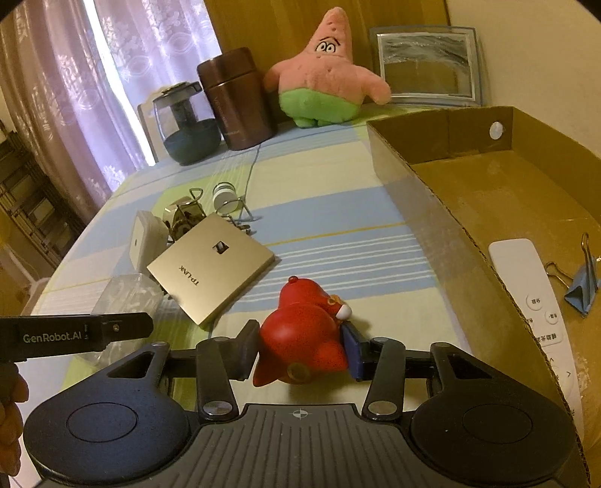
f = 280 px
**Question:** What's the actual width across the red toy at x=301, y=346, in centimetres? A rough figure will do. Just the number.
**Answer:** 4

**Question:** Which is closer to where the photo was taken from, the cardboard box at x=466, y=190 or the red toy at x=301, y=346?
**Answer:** red toy

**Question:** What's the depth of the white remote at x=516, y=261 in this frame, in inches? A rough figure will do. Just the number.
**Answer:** 6

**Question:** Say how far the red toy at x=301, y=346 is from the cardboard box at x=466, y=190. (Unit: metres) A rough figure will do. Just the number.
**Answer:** 0.23

